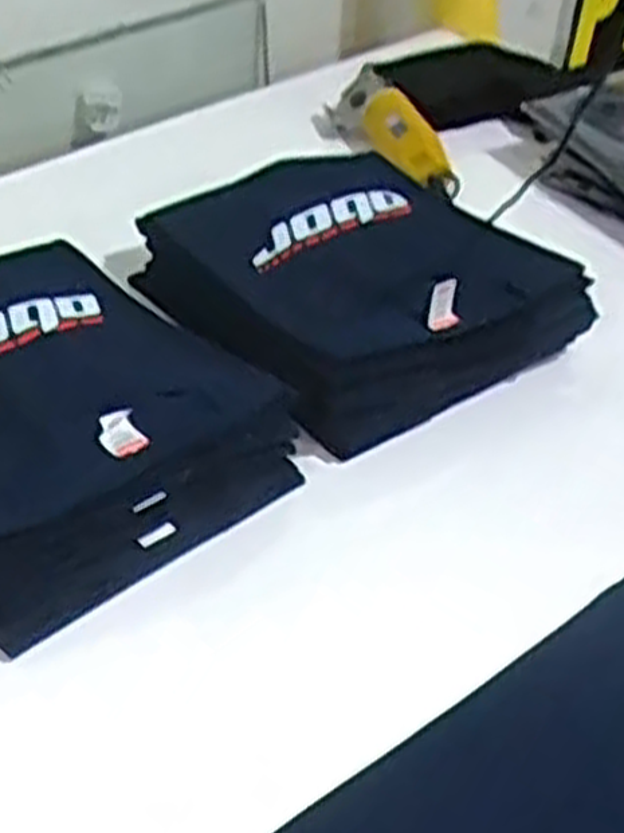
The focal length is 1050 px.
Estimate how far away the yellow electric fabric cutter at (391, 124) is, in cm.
126.4
